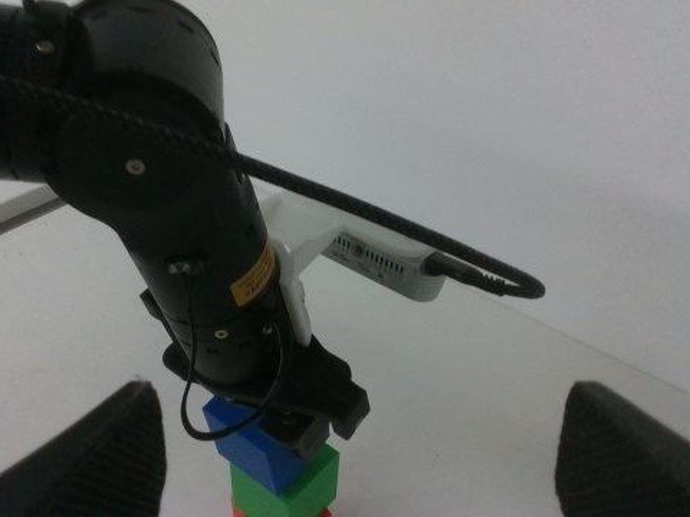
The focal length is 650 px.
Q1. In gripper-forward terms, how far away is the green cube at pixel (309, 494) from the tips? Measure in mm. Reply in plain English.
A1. Along the tool axis, the green cube at pixel (309, 494) sits beyond the tool tip by 225 mm.

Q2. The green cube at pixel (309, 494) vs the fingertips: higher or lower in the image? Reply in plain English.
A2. In the image, the green cube at pixel (309, 494) appears lower than the fingertips.

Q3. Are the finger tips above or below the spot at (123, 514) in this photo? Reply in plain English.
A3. The finger tips appear above the spot at (123, 514) in the photo.

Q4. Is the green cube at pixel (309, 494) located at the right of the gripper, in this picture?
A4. No

